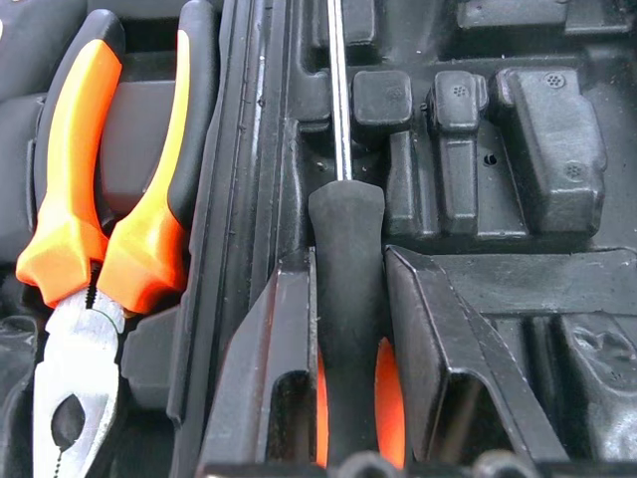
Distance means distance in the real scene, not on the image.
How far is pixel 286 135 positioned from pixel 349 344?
0.059 meters

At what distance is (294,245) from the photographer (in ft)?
0.328

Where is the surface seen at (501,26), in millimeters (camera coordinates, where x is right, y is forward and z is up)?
(58, 123, 68)

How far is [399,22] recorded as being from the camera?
13.1 cm

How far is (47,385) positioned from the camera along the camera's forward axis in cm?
9.4

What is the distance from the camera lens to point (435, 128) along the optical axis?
0.111 m

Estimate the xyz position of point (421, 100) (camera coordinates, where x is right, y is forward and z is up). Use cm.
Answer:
(3.2, 11.9, 4.3)

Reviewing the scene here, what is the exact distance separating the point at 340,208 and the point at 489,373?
0.053 meters

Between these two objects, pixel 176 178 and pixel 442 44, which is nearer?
pixel 176 178

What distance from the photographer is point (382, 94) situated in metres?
0.115

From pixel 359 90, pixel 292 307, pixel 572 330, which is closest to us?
pixel 292 307

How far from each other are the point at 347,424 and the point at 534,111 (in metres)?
0.096

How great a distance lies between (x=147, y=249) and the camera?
0.099 metres

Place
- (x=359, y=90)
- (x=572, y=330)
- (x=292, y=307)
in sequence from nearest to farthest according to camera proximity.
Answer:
(x=292, y=307), (x=572, y=330), (x=359, y=90)

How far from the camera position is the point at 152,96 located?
127mm

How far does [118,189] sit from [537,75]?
0.127 m

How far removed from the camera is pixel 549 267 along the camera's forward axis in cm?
10.7

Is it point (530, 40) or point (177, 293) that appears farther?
point (530, 40)

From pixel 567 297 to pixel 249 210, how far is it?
0.088 metres

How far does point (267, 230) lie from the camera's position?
3.90 inches

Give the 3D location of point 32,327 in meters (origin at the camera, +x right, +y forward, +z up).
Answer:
(-0.076, 0.103, -0.023)

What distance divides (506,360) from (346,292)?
40 mm

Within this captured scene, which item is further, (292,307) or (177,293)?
(177,293)
